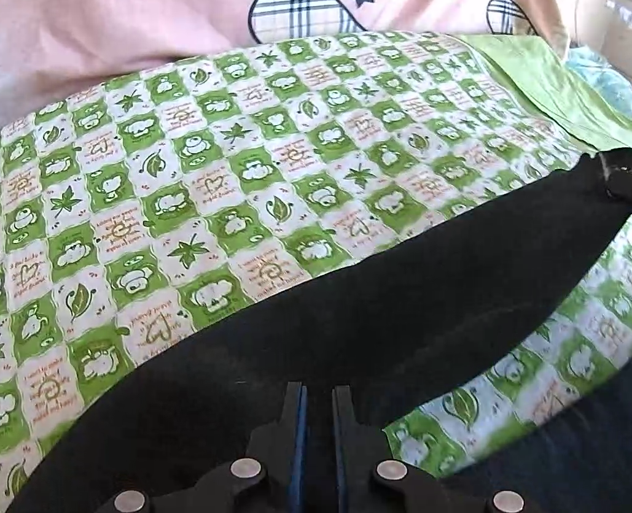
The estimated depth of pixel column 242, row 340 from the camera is 6.2 inches.
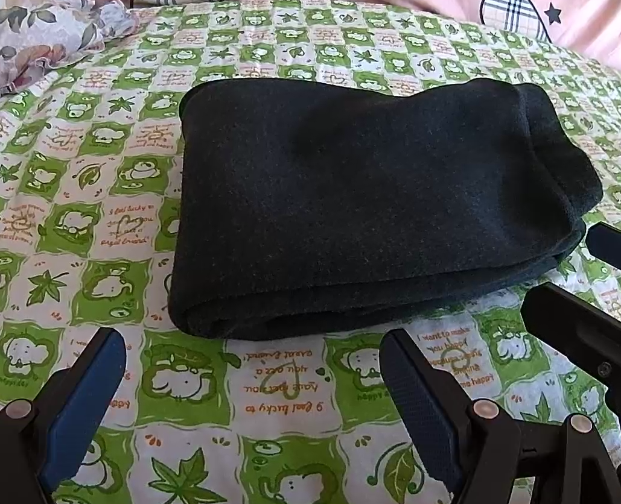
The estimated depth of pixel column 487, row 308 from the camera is 7.4 inches.
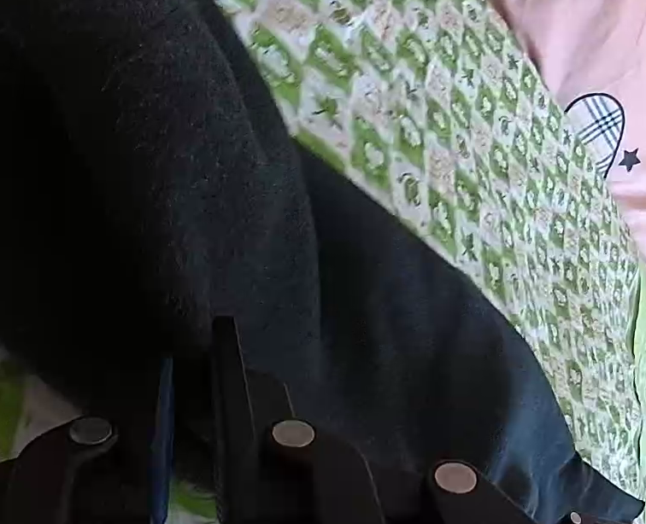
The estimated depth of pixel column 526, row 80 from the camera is 23.1 inches.
